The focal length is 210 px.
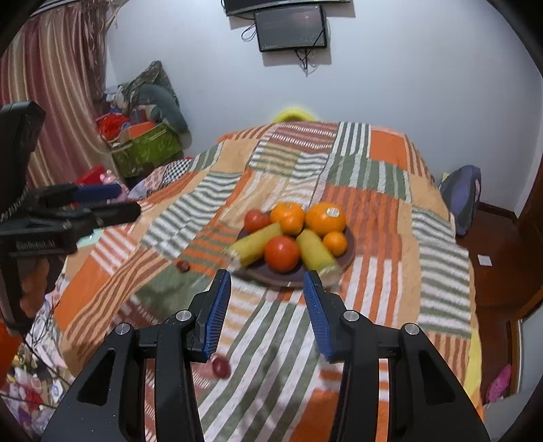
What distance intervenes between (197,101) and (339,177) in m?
1.392

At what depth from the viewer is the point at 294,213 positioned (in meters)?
0.349

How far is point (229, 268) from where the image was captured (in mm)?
330

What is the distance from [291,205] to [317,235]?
0.072 meters

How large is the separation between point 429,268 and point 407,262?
4.3cm

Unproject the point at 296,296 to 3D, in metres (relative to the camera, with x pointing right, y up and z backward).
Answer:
(0.041, -0.095, -0.267)

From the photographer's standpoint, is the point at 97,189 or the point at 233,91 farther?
the point at 233,91

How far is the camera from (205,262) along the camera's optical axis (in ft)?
1.110

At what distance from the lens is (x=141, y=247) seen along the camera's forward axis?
0.397 metres

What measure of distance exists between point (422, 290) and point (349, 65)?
121.9 centimetres

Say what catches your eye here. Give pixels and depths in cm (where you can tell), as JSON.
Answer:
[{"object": "dark plate", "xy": [263, 272], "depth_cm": 29.4}, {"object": "bag", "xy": [463, 197]}]

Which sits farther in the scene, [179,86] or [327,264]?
[179,86]

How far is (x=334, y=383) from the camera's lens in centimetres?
16.8

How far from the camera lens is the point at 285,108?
1.201 meters

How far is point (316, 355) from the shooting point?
0.202 metres

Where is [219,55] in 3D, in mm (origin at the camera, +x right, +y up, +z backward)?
(-302, 1131, -1034)

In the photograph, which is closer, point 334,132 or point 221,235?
point 221,235

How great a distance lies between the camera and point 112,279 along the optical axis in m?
0.332
